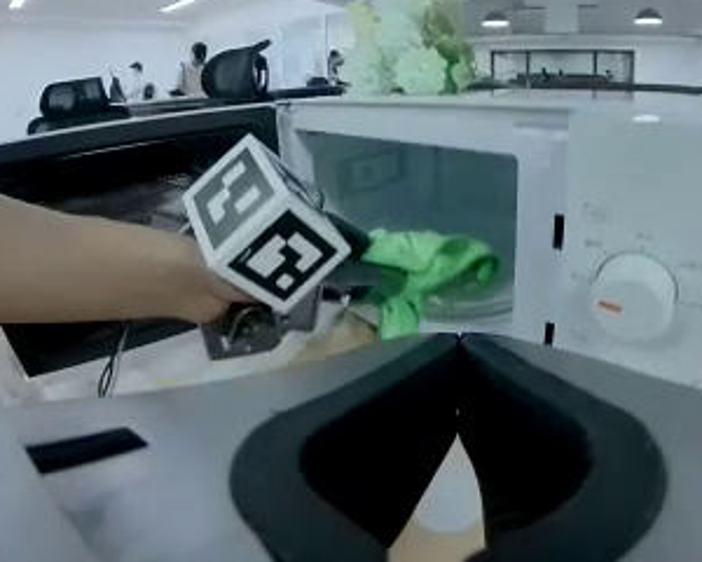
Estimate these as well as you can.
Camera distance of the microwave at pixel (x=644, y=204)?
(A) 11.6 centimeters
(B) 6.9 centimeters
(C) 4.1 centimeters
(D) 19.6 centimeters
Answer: A
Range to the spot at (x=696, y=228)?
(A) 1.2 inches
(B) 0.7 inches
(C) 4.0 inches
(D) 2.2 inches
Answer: C
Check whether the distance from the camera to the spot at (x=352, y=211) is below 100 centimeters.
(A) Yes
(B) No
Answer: A
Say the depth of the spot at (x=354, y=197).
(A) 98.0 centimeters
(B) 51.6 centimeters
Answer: B
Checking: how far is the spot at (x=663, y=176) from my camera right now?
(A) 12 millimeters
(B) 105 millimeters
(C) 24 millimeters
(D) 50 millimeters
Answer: B
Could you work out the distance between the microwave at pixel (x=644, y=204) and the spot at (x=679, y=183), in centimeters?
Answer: 1.8 centimeters.
